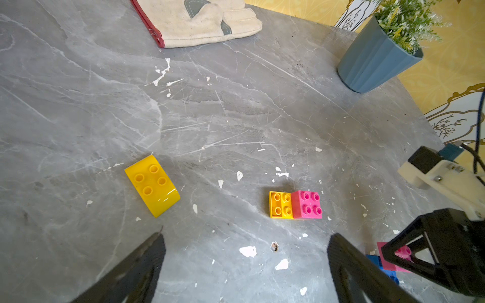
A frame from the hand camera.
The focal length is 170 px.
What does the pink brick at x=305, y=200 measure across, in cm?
The real-world width of the pink brick at x=305, y=200 is close to 3.7 centimetres.
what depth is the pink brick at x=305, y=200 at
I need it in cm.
In this image, the depth of the pink brick at x=305, y=200 is roughly 21.6 centimetres.
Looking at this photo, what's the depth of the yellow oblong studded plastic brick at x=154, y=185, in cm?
Along the camera's viewing axis, the yellow oblong studded plastic brick at x=154, y=185 is 18.5 centimetres out.
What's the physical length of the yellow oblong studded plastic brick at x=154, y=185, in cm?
The span of the yellow oblong studded plastic brick at x=154, y=185 along its longest direction is 6.0 centimetres.
